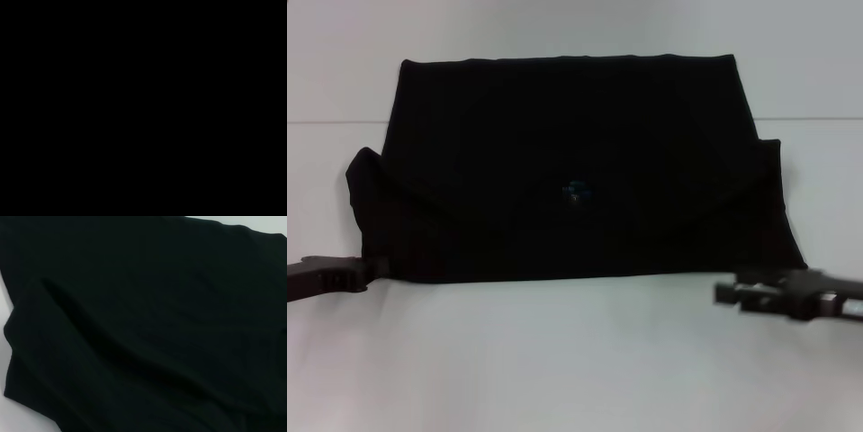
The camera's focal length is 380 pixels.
distance from the shirt at pixel (158, 331) to the spot at (254, 366) is roughly 0.09 m
The range from the camera to the spot at (254, 366) is 0.34 m.
The spot at (109, 301) and the spot at (176, 428) sit about 0.13 m from each other.
The shirt at pixel (158, 331) appears at a camera distance of 0.33 m.
When the spot at (176, 428) and the spot at (115, 321) are compared by distance to the camera, the closer is the spot at (176, 428).
